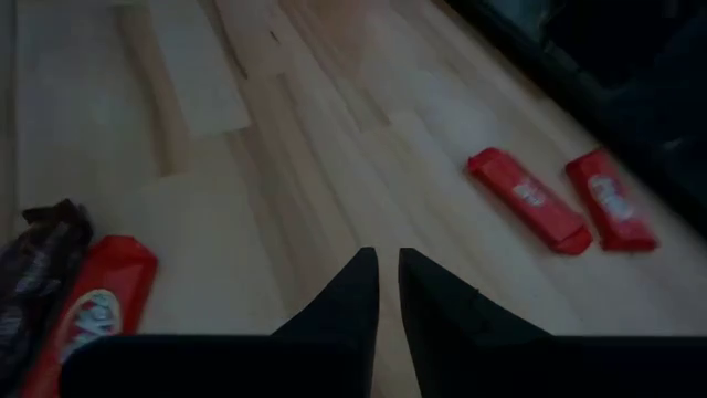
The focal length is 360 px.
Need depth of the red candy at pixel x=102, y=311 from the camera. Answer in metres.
0.158 metres

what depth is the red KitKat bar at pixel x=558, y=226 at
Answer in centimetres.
22.2 centimetres

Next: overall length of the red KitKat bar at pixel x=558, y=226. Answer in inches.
3.5 inches

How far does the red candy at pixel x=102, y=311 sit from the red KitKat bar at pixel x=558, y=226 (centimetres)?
24.9 centimetres

